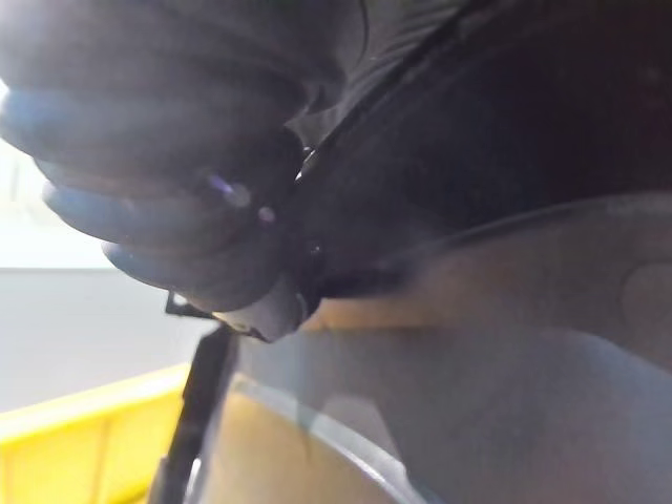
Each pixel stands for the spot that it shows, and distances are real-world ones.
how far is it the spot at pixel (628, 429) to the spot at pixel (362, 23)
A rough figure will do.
Roughly 0.14m.
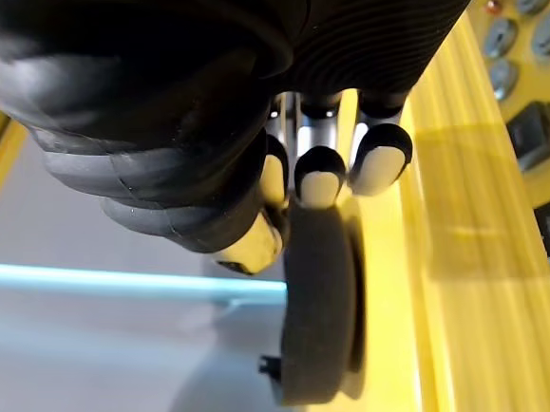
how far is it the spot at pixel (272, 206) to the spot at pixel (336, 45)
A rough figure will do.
Roughly 0.07m.
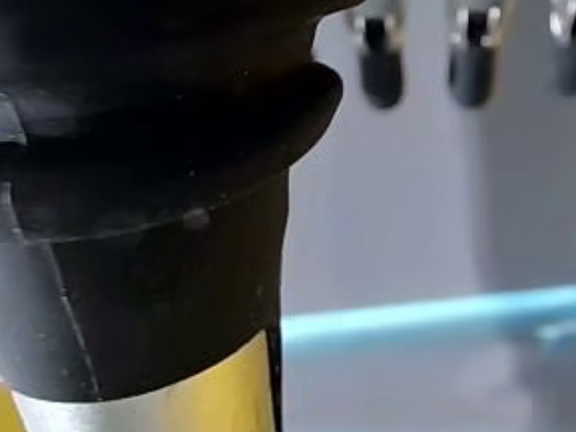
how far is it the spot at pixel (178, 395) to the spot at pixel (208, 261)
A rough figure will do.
Roughly 0.02m.
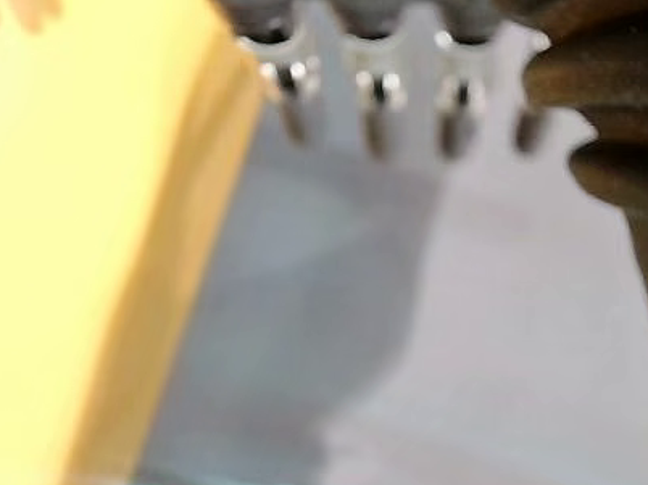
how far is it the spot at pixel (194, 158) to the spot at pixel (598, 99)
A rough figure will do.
Roughly 0.34m.
